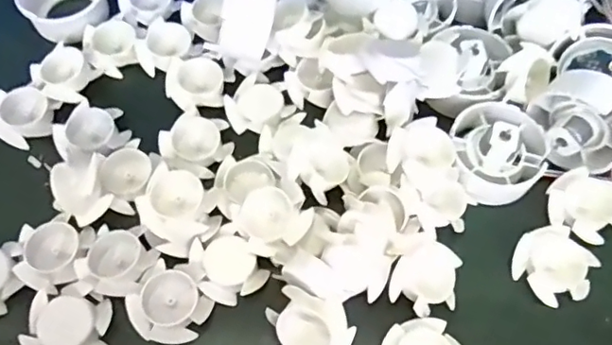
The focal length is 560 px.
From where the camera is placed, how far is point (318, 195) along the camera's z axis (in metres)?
0.300

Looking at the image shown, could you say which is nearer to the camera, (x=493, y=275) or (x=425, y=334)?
(x=425, y=334)

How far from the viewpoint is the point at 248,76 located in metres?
0.346

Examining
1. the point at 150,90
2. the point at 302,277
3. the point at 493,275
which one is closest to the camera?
the point at 302,277

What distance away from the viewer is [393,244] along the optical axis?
0.938 feet

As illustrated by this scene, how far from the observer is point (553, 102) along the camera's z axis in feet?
1.052

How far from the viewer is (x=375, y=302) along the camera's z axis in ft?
0.931

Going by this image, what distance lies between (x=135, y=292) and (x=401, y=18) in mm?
220

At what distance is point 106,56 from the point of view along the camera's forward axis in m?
0.351

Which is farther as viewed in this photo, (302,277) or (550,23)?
(550,23)

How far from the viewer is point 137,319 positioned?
10.77 inches

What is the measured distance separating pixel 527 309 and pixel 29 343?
249 millimetres

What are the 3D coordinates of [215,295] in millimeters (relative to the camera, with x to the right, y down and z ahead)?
(-46, 62, 284)

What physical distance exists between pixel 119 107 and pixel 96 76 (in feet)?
0.091

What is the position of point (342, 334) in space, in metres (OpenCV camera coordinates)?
(0.017, 0.076, 0.264)

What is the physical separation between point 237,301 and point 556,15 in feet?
0.800

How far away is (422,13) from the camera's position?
35.5cm

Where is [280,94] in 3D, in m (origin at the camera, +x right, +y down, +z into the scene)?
(-0.015, -0.047, 0.338)

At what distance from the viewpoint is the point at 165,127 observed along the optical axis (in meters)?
0.328

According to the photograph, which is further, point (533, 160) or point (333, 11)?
point (333, 11)

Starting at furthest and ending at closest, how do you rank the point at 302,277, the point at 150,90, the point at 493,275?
the point at 150,90
the point at 493,275
the point at 302,277

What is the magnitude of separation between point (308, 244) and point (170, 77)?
0.441ft

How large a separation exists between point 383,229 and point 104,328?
0.478ft
